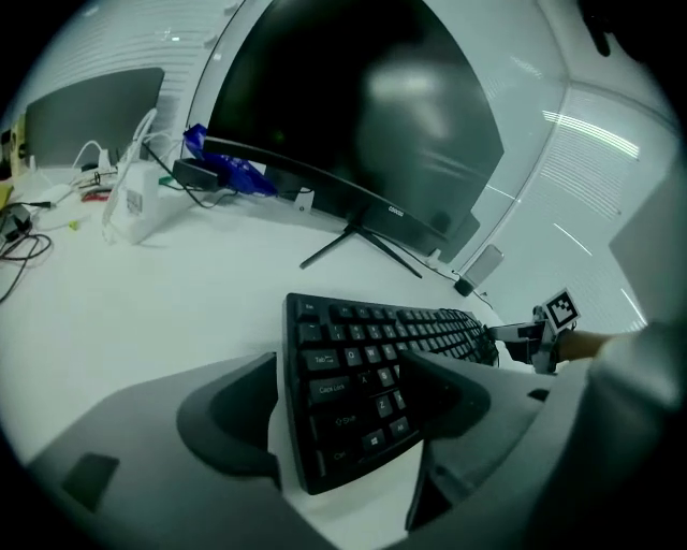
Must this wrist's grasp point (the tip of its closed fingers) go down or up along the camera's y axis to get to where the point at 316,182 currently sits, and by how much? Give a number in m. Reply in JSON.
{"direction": "up", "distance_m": 0.177}

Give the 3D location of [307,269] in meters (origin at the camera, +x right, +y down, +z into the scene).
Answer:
(-0.051, -0.009, 0.226)

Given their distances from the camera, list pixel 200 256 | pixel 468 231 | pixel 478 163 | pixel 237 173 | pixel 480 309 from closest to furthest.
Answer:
pixel 200 256, pixel 237 173, pixel 478 163, pixel 480 309, pixel 468 231

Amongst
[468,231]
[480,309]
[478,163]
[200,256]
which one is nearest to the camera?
[200,256]

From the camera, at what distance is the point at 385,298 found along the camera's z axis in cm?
26.2

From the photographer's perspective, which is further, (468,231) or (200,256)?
(468,231)

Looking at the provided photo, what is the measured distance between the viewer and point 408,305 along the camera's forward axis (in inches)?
11.00

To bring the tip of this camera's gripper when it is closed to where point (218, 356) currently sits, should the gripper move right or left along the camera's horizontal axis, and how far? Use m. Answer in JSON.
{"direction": "left", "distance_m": 0.106}

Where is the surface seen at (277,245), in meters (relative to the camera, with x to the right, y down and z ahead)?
(-0.100, -0.045, 0.234)

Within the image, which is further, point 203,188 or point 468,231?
point 468,231

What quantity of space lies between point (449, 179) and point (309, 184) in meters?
0.316

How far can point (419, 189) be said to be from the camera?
27.7 centimetres

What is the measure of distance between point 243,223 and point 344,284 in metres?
0.190

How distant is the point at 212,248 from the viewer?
0.555 feet

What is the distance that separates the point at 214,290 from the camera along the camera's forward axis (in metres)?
0.136

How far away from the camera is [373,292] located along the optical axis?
0.844 feet

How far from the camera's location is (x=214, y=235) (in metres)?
0.185

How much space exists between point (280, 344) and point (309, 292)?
2.98 inches

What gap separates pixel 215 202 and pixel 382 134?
30.3cm

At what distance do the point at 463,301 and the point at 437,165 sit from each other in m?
0.423

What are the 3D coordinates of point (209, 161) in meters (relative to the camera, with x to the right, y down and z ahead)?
(-0.203, -0.173, 0.174)

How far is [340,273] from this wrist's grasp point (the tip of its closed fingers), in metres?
0.156

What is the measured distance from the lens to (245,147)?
13.2 cm

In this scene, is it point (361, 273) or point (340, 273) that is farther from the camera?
point (361, 273)

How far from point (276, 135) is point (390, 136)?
0.157 metres

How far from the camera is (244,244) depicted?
202 mm

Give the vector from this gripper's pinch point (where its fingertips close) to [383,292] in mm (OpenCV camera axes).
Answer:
(61, -23, 160)
